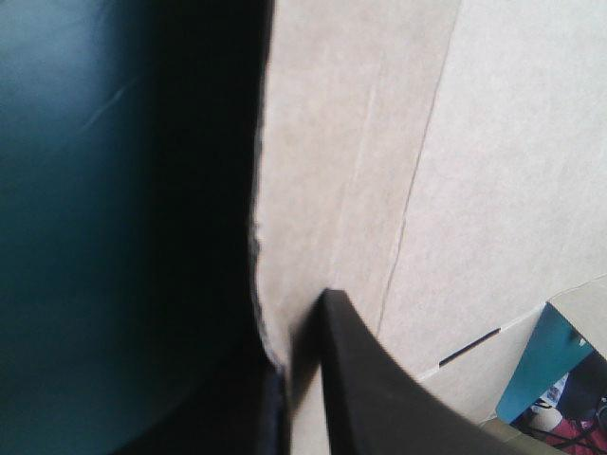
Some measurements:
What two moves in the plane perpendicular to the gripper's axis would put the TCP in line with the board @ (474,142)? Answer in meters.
right 0.057m / up 0.036m
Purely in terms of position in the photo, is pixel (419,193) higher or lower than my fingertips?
higher
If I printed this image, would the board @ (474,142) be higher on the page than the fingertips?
yep
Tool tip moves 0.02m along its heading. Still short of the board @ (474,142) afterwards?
yep
